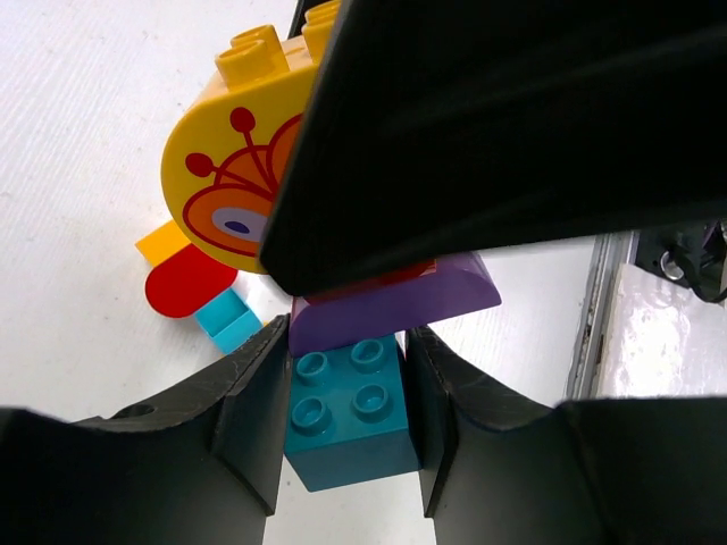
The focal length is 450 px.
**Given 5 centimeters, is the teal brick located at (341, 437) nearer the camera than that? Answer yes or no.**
no

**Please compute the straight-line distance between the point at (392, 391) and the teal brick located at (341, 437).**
approx. 1.7 centimeters

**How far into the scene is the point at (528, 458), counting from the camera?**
approx. 4.7 centimeters

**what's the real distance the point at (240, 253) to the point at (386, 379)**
approx. 5.2 centimeters

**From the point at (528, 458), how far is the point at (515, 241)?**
approx. 3.2 centimeters

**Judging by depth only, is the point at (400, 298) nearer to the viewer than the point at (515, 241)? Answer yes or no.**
no

